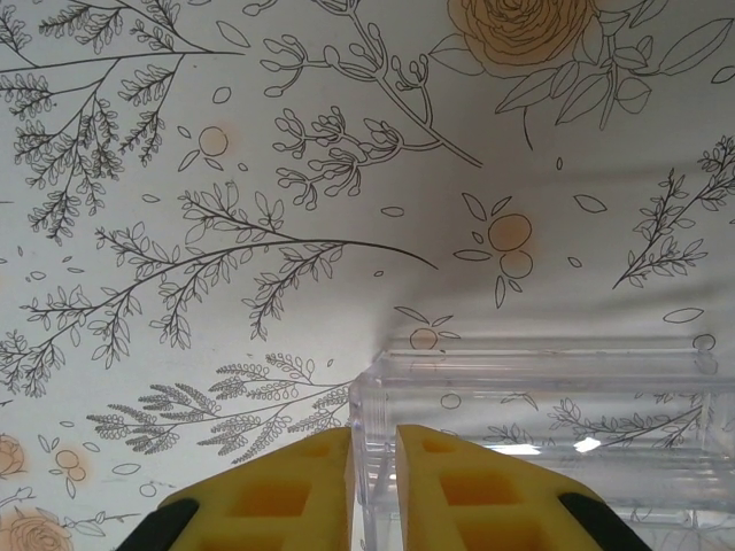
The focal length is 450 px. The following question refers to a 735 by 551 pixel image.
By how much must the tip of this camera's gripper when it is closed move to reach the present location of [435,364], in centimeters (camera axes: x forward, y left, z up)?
(5.2, -2.0, 0.7)

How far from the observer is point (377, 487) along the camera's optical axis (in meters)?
0.160

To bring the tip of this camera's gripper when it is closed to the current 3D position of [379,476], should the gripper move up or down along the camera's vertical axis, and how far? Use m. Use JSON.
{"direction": "down", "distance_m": 0.036}

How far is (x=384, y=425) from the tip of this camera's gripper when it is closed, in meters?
0.060

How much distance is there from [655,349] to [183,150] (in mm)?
159

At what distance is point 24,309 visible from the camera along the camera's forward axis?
0.154 m

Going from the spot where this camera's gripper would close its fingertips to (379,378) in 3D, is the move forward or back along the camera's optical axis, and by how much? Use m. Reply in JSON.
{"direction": "forward", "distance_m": 0.055}

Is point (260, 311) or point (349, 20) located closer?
point (349, 20)

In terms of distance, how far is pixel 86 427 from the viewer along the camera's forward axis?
0.531 feet

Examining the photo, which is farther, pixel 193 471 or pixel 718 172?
pixel 193 471

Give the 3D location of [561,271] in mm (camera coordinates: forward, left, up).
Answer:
(136, -58, 1)

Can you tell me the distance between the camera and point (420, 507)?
0.199ft

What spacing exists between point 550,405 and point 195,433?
122 millimetres

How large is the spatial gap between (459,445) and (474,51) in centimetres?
10.5

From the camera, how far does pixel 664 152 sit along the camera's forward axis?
12.6cm

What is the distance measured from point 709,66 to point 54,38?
0.189m

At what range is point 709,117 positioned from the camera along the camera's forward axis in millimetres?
123

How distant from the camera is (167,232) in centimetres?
14.4

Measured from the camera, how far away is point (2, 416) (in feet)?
0.538

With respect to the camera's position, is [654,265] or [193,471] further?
[193,471]

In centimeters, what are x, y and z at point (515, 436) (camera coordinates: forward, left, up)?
(14.8, -4.8, -5.4)

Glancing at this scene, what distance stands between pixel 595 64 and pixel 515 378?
95 mm

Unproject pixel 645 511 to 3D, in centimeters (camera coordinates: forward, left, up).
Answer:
(14.9, -9.3, -8.0)

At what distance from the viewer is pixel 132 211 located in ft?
0.471
